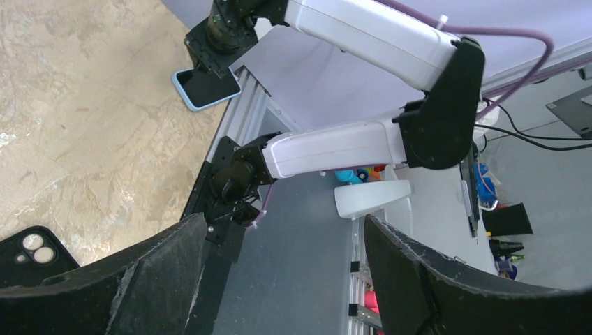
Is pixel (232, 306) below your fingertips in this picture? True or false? True.
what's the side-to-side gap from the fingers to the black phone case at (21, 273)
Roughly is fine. 11 inches to the left.
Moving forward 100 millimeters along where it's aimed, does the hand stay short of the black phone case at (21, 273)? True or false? False.
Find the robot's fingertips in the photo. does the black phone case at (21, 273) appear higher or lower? Lower.
